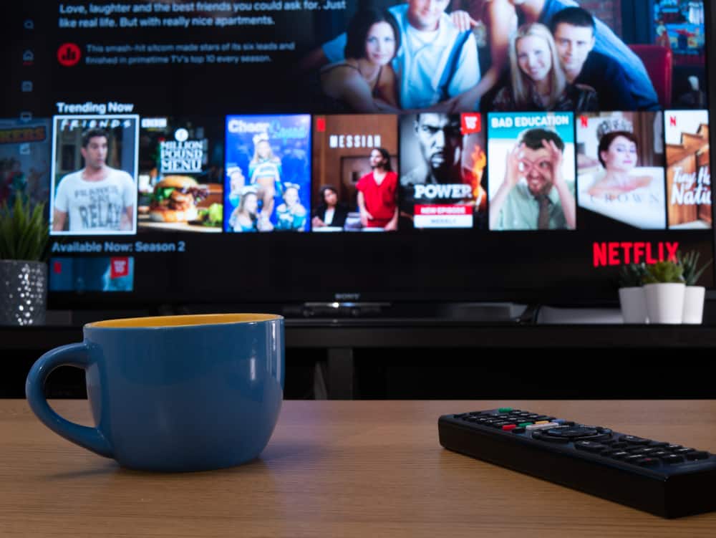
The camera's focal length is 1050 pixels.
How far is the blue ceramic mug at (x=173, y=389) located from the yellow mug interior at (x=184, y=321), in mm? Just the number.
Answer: 51
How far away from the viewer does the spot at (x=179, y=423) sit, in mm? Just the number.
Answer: 571
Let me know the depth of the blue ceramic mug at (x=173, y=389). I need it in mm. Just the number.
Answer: 570
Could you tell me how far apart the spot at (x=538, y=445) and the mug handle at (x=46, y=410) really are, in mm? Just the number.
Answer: 270
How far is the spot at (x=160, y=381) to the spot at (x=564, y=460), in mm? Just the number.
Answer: 221
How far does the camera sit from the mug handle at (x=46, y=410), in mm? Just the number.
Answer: 578
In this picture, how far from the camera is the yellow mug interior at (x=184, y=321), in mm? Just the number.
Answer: 607
